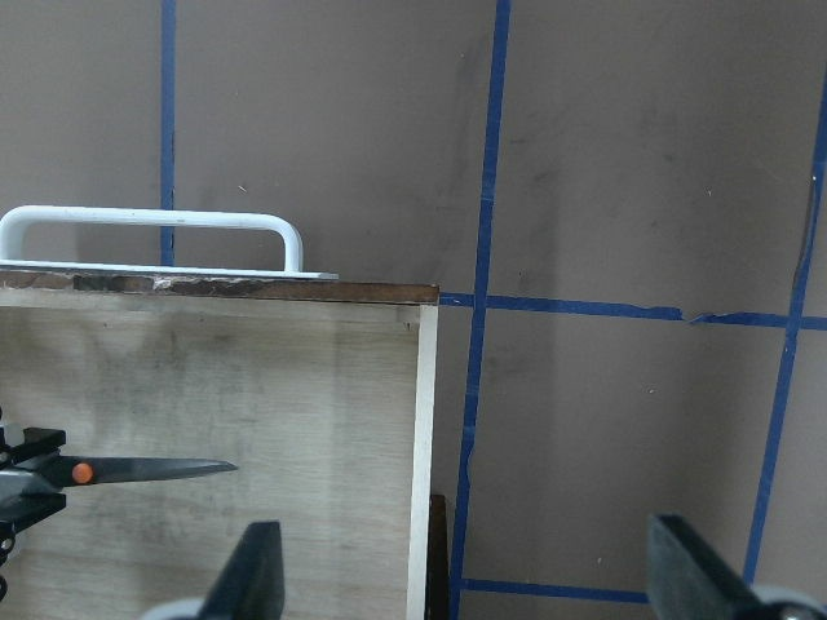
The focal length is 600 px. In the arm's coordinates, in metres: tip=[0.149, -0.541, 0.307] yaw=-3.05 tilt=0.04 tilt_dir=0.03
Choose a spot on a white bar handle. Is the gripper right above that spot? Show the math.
White bar handle: at (18, 218)
Where the gripper would land: (449, 347)
Error right in the image ~ -0.228 m
Error up in the image ~ 0.096 m
Image right, in the arm's axes = (cos(yaw), sin(yaw)) = (cos(-3.05), sin(-3.05)) = (-0.996, -0.091)
Image up, in the arm's axes = (-sin(yaw), cos(yaw)) = (0.091, -0.996)
Move = error right * image right + error up * image up = -0.228 * (-0.996, -0.091) + 0.096 * (0.091, -0.996) = (0.236, -0.075) m
New position = tip + move = (0.149, -0.541) + (0.236, -0.075) = (0.385, -0.616) m
Length of the move = sqrt(0.236**2 + (-0.075)**2) = 0.248 m
Lined up (within 0.02 m)? 0.248 >= 0.02, so no
